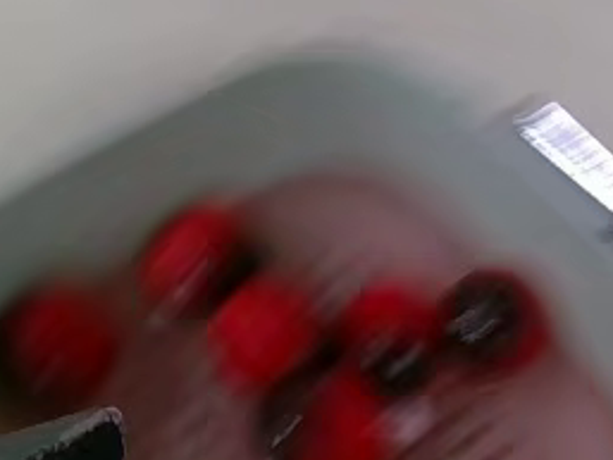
From the lens, point (230, 103) is about 0.23 m away.
Point (44, 296) has a depth from the camera of 0.22 m.
The depth of point (564, 380) is 0.23 m.
The distance between the lens and point (127, 258) is 0.24 m.
